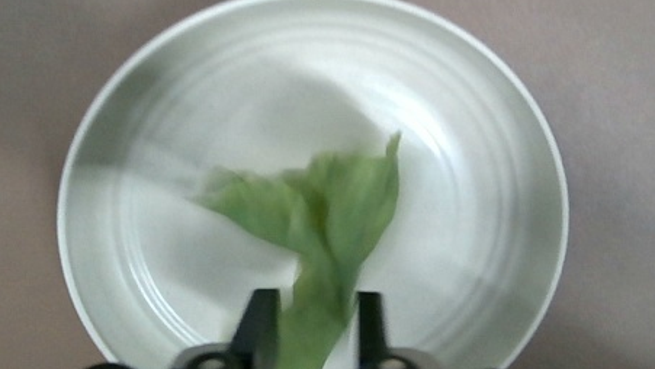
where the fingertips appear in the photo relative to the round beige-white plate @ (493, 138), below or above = Below.
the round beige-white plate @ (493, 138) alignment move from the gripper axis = Right: 7 cm / up: 5 cm.
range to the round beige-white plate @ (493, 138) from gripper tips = 10 cm.
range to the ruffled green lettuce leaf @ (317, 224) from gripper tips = 5 cm.
